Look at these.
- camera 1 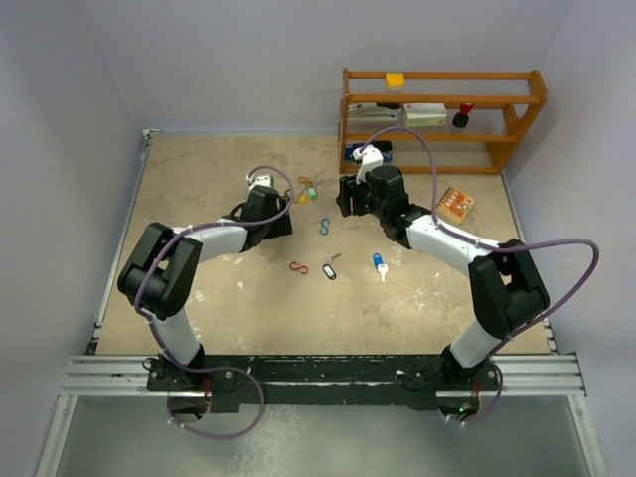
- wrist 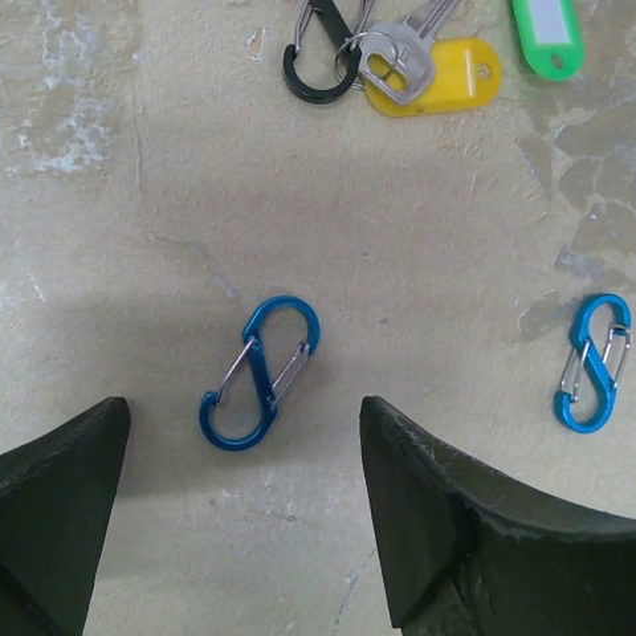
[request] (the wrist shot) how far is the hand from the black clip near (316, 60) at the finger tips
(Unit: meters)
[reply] 0.108 m.
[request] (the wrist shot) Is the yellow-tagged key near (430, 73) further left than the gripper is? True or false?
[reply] false
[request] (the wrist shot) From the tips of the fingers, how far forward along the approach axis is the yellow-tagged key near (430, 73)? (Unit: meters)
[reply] Close to 0.083 m.
